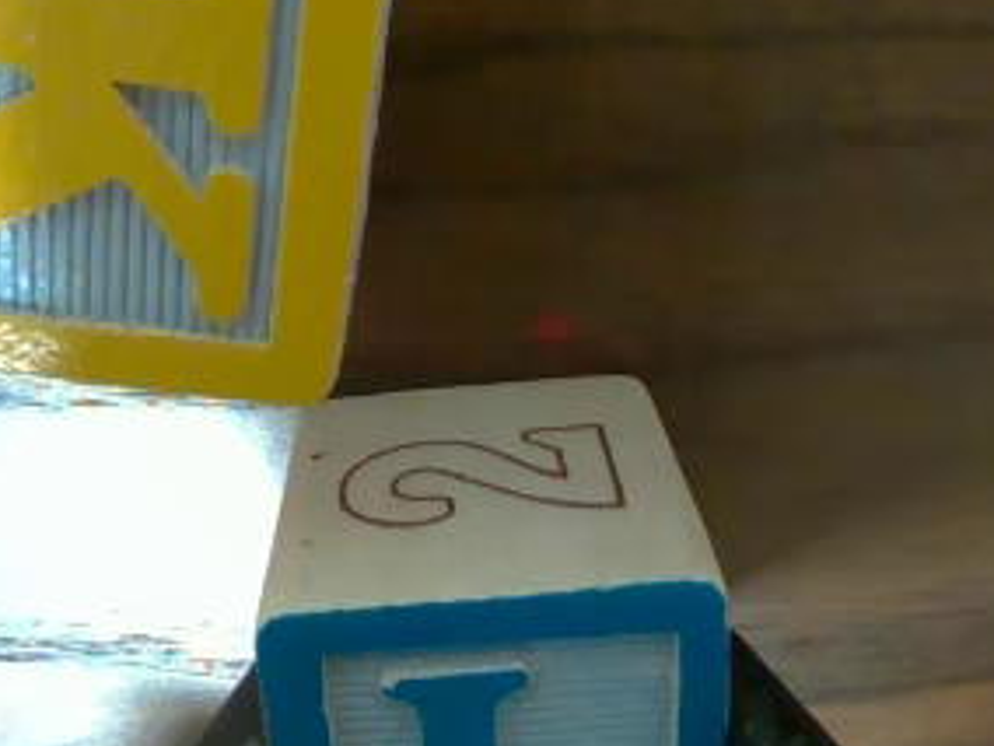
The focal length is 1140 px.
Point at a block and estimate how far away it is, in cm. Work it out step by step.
Position in the image: (495, 646)
Opposite edges: (263, 682), (727, 643)
Size in pixels = √((727 - 263)² + (682 - 643)²) = 466 px
True size ≈ 3.1 cm
Depth = focal length × true size / size in pixels = 1140 × 3.1 / 466 = 7.6 cm
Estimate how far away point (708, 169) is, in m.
0.091
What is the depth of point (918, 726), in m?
0.114
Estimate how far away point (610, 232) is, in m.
0.093
